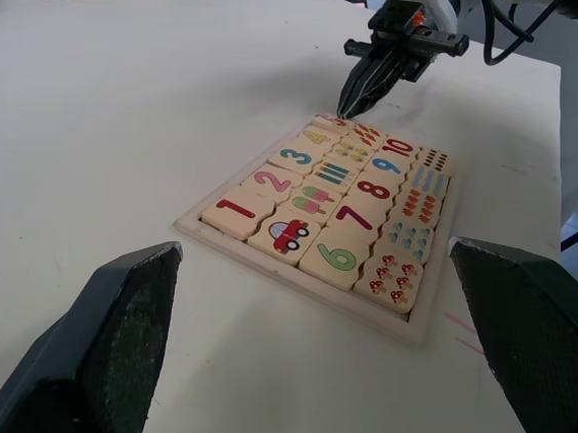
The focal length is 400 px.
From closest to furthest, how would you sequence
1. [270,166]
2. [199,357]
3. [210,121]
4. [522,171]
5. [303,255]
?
[199,357] → [303,255] → [270,166] → [210,121] → [522,171]

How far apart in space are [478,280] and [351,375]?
0.276 ft

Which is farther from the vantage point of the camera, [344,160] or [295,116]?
[295,116]

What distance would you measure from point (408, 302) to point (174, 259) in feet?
0.423

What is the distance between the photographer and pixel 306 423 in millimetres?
139

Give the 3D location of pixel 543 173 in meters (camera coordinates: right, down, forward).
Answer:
(0.213, -0.036, 0.336)

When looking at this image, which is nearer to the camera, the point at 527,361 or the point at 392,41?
the point at 527,361

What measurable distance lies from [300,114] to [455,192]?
0.137 meters

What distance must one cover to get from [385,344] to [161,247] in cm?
11.7

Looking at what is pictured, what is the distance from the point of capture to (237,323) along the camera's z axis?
0.540 ft

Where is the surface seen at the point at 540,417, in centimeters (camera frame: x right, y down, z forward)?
(4.4, 3.5, 7.0)

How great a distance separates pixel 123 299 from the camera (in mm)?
67

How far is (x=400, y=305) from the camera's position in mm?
185

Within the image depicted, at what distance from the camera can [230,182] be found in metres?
0.234

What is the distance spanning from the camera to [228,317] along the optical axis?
166 millimetres

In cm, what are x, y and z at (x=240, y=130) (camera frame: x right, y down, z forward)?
(-3.6, -6.3, 29.0)

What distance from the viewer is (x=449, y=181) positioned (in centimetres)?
29.0

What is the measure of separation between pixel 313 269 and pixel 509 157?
251 mm

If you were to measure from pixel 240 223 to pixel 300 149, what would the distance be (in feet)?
0.306

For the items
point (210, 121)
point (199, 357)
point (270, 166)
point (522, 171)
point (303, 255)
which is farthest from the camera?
point (522, 171)

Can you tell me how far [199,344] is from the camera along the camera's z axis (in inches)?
6.05

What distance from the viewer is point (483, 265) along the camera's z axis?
89mm

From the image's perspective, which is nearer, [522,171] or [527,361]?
[527,361]
